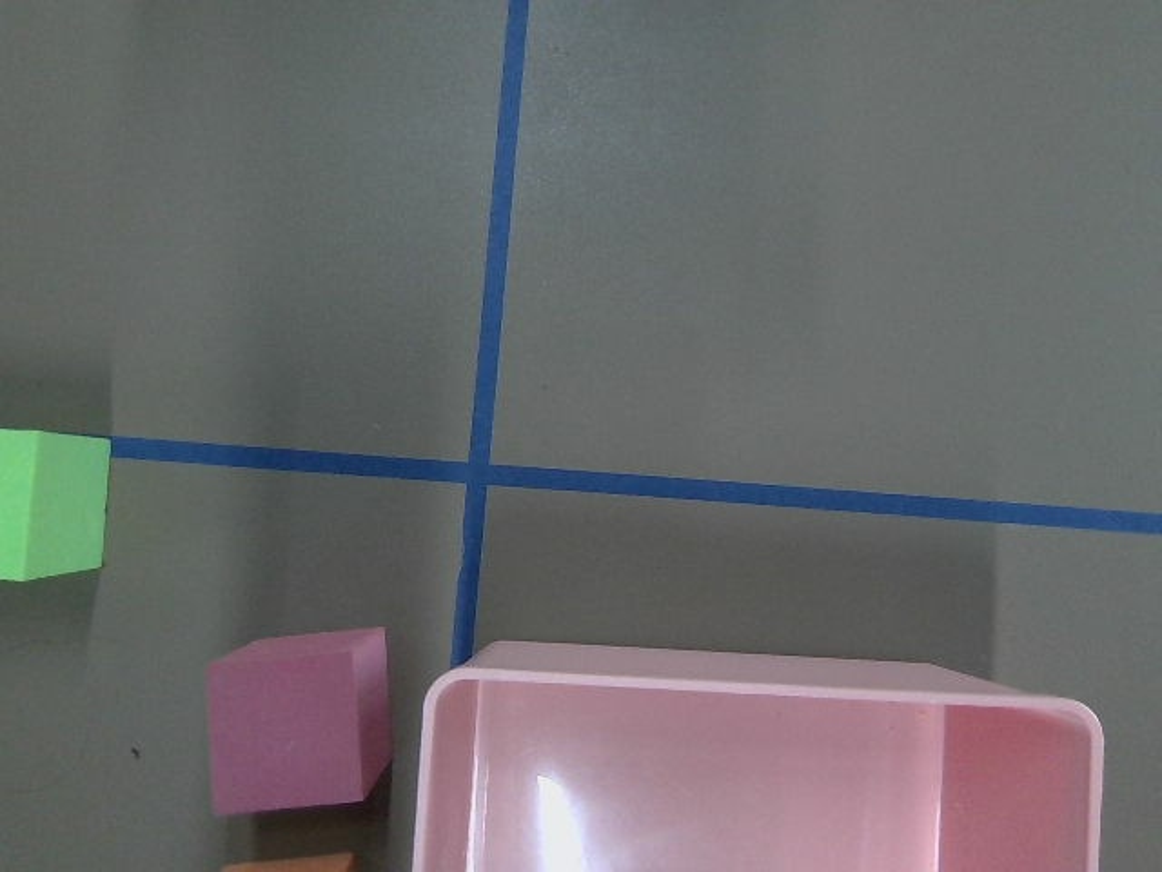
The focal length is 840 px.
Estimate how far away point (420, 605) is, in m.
0.40
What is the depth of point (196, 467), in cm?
40.3
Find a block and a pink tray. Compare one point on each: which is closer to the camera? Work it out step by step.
Block: pixel (55, 473), depth ≈ 35.6 cm
Pink tray: pixel (574, 758), depth ≈ 40.1 cm
Comparison: 35.6 < 40.1
Closer to the camera: block
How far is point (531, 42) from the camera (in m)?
0.42
